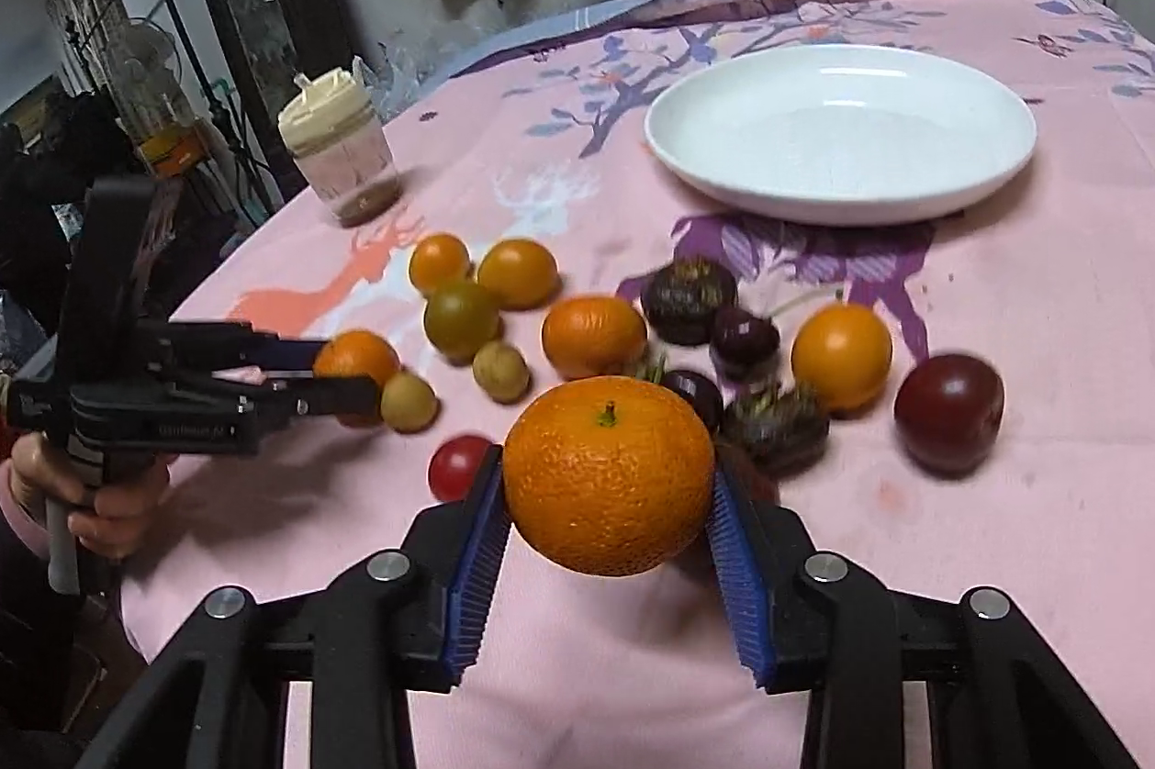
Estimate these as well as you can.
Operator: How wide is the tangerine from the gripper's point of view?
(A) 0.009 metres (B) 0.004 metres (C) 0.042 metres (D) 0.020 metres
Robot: (C)
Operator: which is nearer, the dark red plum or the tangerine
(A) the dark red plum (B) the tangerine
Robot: (B)
